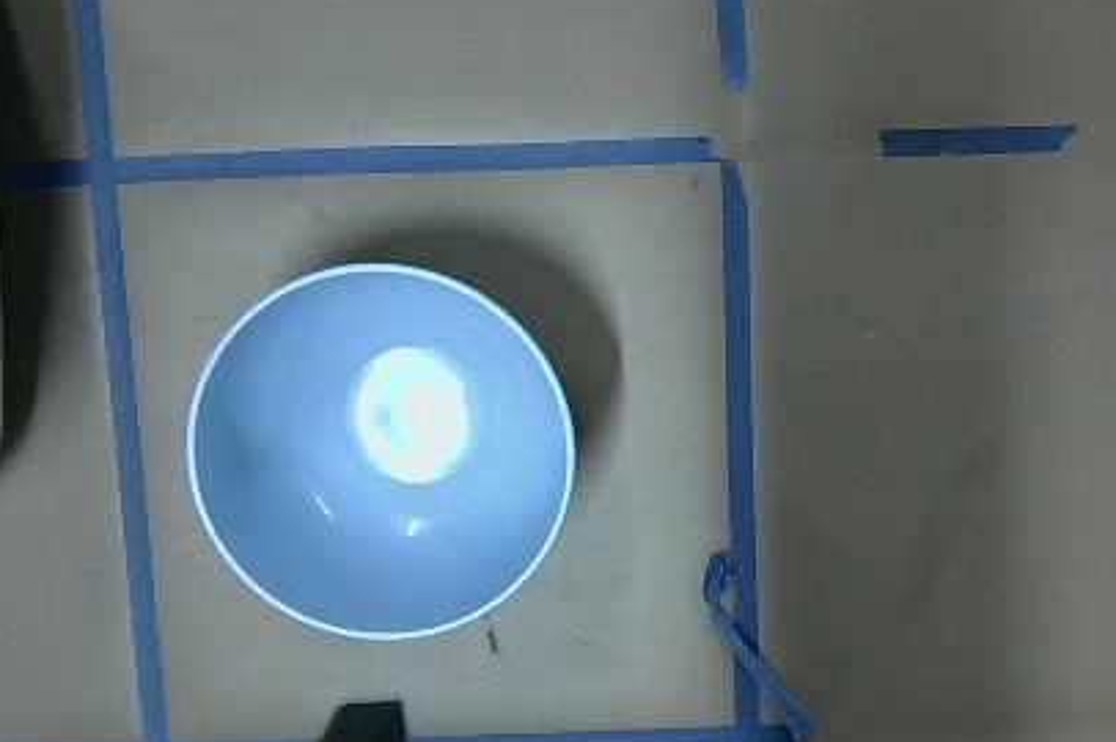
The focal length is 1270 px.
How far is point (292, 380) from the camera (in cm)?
47.4
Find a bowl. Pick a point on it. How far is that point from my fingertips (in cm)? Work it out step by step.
Where the fingertips would meet: at (803, 711), depth ≈ 16.0 cm
Bowl: at (377, 430), depth ≈ 49.2 cm
Forward = object depth - fingertip depth = 49.2 - 16.0 = 33.2 cm
Right of the fingertips ≈ -14.0 cm
Down from the fingertips ≈ 1.2 cm
Total distance = √(forward² + right² + down²) = √(33.2² + (-14.0)² + 1.2²) = 36.1 cm
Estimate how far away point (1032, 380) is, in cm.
49.6
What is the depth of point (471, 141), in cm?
48.2
